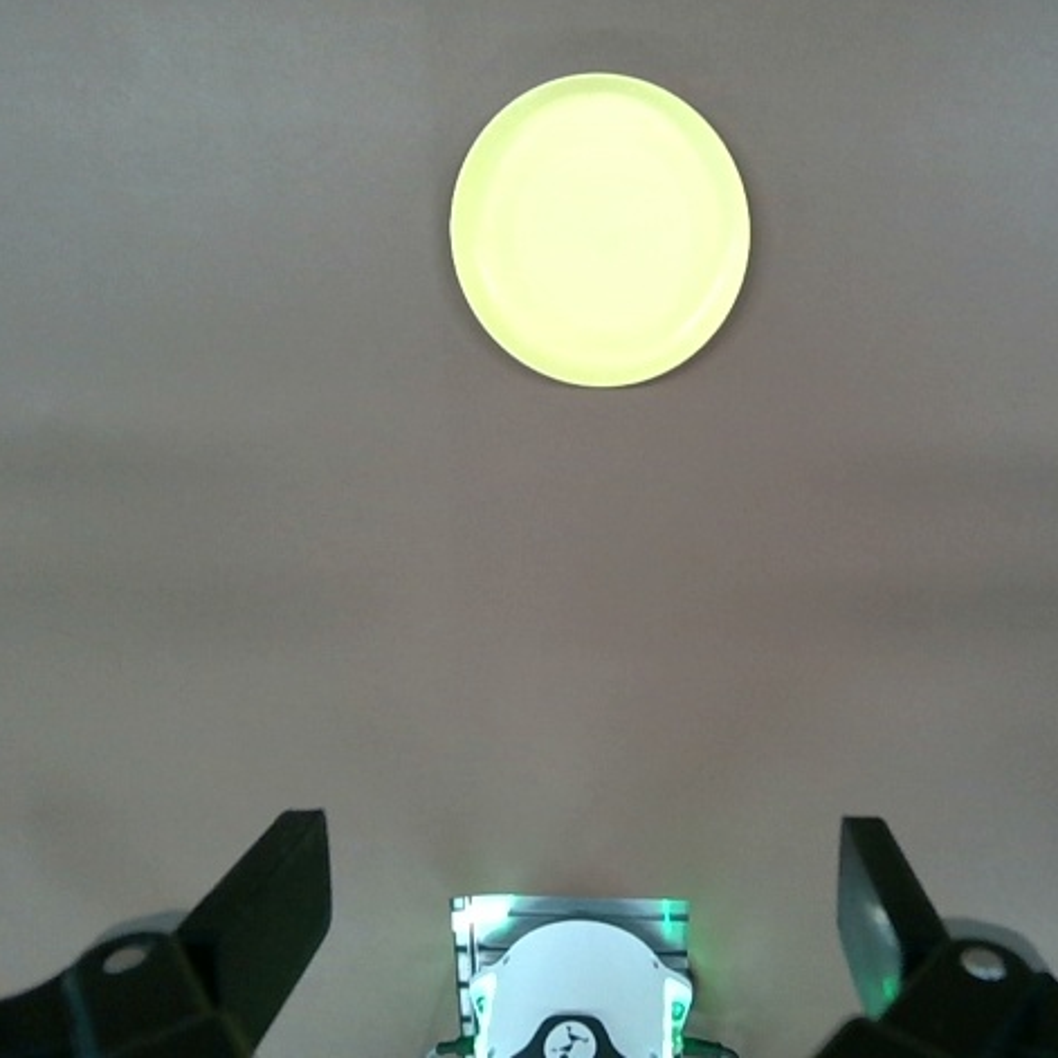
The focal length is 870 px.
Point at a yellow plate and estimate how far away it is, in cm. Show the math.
Position in the image: (596, 210)
Endpoints: (599, 75), (599, 385)
Size in pixels = 385 - 75 = 310 px
Actual size ≈ 18.5 cm
Distance = focal length · actual size / size in pixels = 870 · 18.5 / 310 = 51.9 cm
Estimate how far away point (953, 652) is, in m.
0.637
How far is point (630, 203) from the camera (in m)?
0.541
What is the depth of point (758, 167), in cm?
53.6
